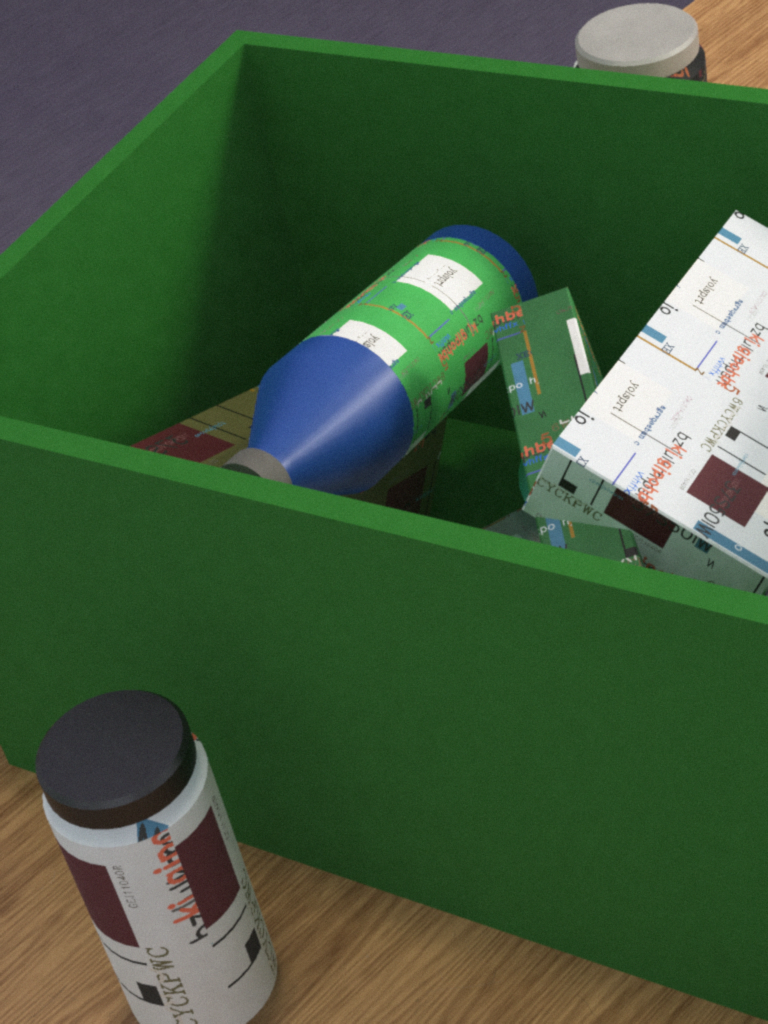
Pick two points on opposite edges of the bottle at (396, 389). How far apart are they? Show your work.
Real size ≈ 6.4 cm
Opposite edges: (330, 319), (433, 427)
Size in the image = √((433 − 330)² + (427 − 319)²) = 149 px
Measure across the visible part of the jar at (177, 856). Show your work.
Real size ≈ 6.1 cm
Opposite edges: (79, 891), (234, 837)
Size in the image = √((234 − 79)² + (891 − 837)²) = 164 px
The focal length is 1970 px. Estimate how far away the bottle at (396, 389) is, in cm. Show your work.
Distance from the camera = focal length × real size / size in the image = 1970 × 6.4 / 149 = 84.6 cm
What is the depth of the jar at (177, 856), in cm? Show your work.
Distance from the camera = focal length × real size / size in the image = 1970 × 6.1 / 164 = 73.3 cm
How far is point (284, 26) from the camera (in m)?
3.34
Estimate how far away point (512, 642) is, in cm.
67.9
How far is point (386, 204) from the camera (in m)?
0.98
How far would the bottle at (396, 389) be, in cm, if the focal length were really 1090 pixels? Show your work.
Distance from the camera = focal length × real size / size in the image = 1090 × 6.4 / 149 = 46.8 cm
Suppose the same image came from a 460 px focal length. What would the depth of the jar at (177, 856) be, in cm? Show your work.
Distance from the camera = focal length × real size / size in the image = 460 × 6.1 / 164 = 17.1 cm
